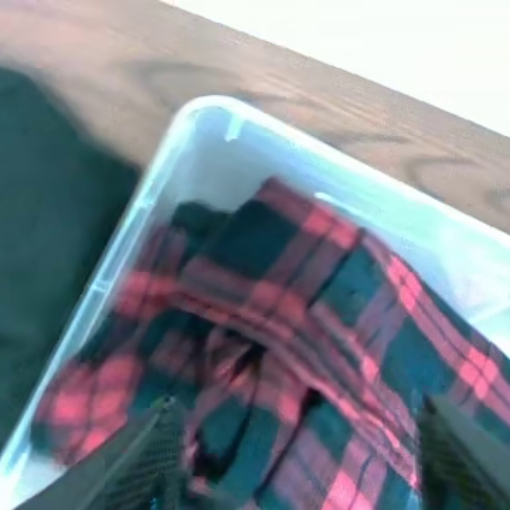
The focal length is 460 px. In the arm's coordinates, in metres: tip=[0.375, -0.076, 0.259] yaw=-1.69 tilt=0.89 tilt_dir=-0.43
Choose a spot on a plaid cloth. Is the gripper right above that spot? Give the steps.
Plaid cloth: at (327, 326)
Spot straight below the gripper: (156, 429)
Error right in the image ~ 0.066 m
Error up in the image ~ 0.050 m
Image right, in the arm's axes = (cos(yaw), sin(yaw)) = (cos(-1.69), sin(-1.69)) = (-0.119, -0.993)
Image up, in the arm's axes = (-sin(yaw), cos(yaw)) = (0.993, -0.119)
Move = error right * image right + error up * image up = 0.066 * (-0.119, -0.993) + 0.050 * (0.993, -0.119) = (0.042, -0.071) m
New position = tip + move = (0.375, -0.076) + (0.042, -0.071) = (0.417, -0.147) m
Length of the move = sqrt(0.042**2 + (-0.071)**2) = 0.082 m
Lined up (within 0.02 m)? 0.082 >= 0.02, so no
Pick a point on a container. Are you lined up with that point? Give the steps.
Container: at (216, 115)
Spot straight below the gripper: (156, 429)
Error right in the image ~ 0.002 m
Error up in the image ~ 0.176 m
Image right, in the arm's axes = (cos(yaw), sin(yaw)) = (cos(-1.69), sin(-1.69)) = (-0.119, -0.993)
Image up, in the arm's axes = (-sin(yaw), cos(yaw)) = (0.993, -0.119)
Move = error right * image right + error up * image up = 0.002 * (-0.119, -0.993) + 0.176 * (0.993, -0.119) = (0.175, -0.023) m
New position = tip + move = (0.375, -0.076) + (0.175, -0.023) = (0.550, -0.099) m
Length of the move = sqrt(0.175**2 + (-0.023)**2) = 0.177 m
Lined up (within 0.02 m)? 0.177 >= 0.02, so no
